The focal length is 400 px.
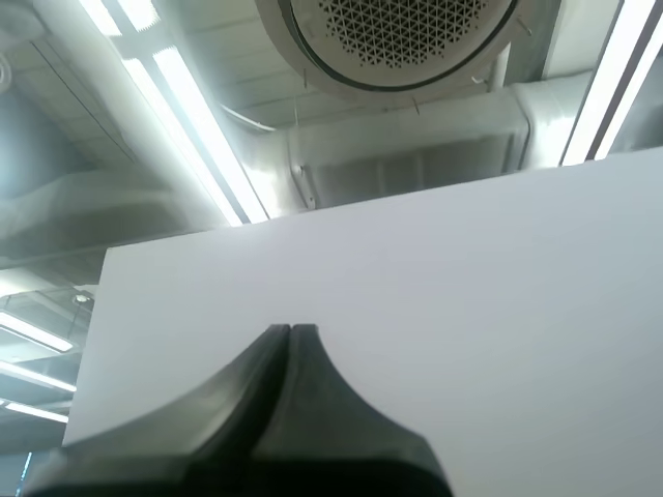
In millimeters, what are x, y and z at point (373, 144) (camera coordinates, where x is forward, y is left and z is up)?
(2392, -204, 612)

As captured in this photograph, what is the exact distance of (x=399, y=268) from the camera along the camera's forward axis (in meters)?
0.610

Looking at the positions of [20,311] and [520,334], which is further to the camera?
[20,311]

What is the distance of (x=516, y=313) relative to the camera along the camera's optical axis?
21.29 inches

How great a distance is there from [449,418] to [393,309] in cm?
16.1

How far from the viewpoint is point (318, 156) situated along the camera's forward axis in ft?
7.980

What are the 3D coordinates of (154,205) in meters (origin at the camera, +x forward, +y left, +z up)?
(2.912, 1.336, 0.304)

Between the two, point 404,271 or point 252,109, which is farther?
point 252,109

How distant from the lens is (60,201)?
9.482 ft

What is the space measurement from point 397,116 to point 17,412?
4823 mm

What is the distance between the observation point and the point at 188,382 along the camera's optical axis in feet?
1.913

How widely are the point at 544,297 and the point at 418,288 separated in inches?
6.68

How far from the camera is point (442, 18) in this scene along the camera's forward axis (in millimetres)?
1173

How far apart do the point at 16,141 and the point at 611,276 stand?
3.427 m

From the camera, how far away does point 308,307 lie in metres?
0.609

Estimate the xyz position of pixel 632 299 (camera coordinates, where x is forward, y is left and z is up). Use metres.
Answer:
(0.520, -0.383, -0.068)

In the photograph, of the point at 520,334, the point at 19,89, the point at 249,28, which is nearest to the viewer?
the point at 520,334

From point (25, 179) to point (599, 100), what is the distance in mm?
3677

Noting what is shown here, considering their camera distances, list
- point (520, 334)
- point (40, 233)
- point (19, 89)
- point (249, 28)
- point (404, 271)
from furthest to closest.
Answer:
1. point (40, 233)
2. point (19, 89)
3. point (249, 28)
4. point (404, 271)
5. point (520, 334)

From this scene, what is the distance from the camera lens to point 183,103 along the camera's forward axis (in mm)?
2022

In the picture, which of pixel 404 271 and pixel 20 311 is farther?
pixel 20 311

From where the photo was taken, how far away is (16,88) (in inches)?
95.19

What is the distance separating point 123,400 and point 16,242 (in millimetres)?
3113
